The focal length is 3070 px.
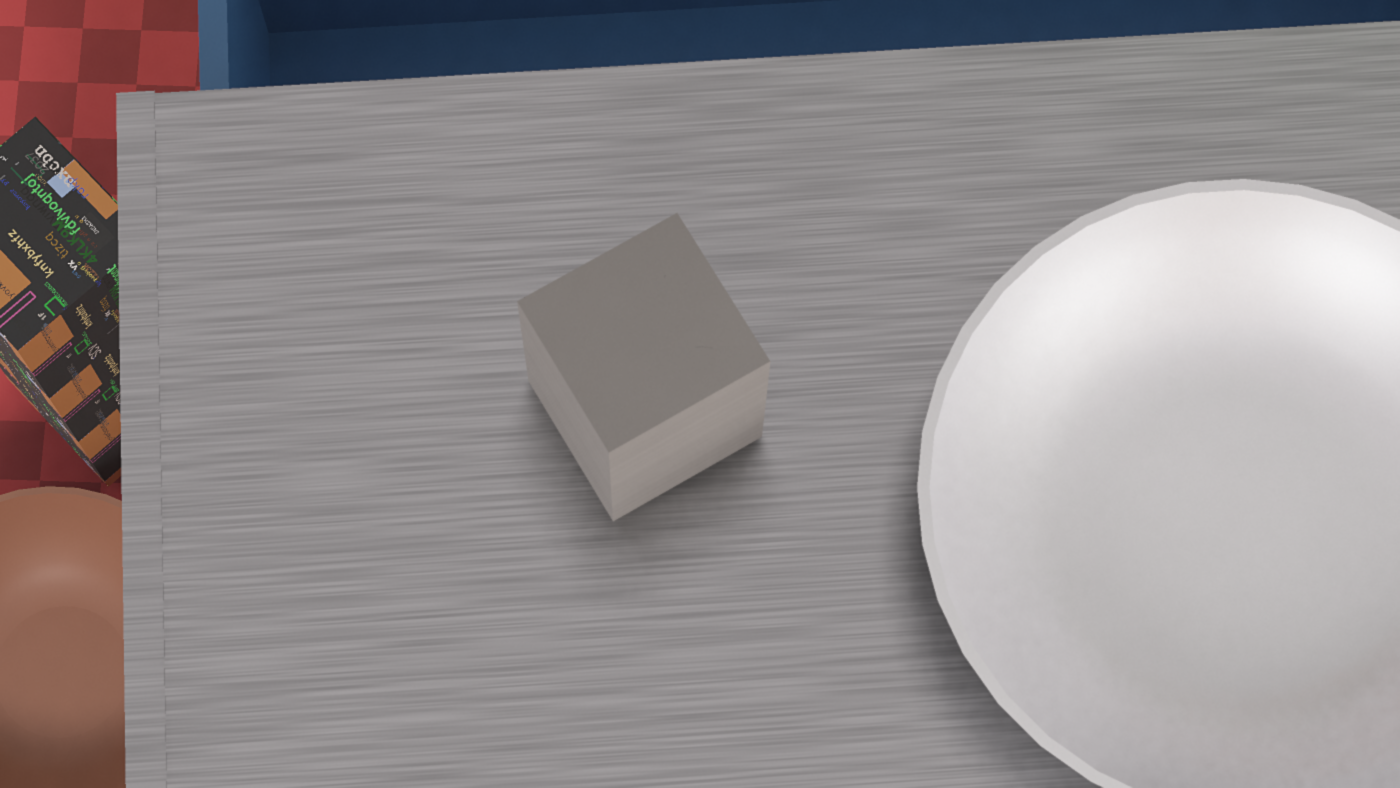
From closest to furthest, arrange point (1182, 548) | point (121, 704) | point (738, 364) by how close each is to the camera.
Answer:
point (738, 364), point (1182, 548), point (121, 704)

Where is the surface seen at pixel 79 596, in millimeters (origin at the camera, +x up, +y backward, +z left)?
(-90, -1356, 275)

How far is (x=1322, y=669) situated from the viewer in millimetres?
764

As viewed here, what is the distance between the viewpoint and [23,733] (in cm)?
133.9

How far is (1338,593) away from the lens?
0.769 metres

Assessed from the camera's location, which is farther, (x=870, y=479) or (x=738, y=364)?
(x=870, y=479)

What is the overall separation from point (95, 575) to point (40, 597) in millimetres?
26

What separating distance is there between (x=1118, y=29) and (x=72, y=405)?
507mm

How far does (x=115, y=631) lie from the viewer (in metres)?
1.352

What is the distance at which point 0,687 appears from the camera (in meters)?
1.345

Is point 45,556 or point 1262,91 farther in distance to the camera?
point 45,556

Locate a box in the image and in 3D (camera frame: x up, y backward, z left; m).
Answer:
(61,294), at (0.039, -1.187, 0.247)

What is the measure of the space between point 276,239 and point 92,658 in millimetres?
594

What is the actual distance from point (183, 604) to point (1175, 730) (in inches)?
9.79

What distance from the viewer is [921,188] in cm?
80.4

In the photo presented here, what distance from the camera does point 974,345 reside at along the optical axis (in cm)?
76.1

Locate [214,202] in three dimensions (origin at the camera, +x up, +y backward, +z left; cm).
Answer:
(5.0, -80.0, 12.7)

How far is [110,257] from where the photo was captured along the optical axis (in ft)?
3.910
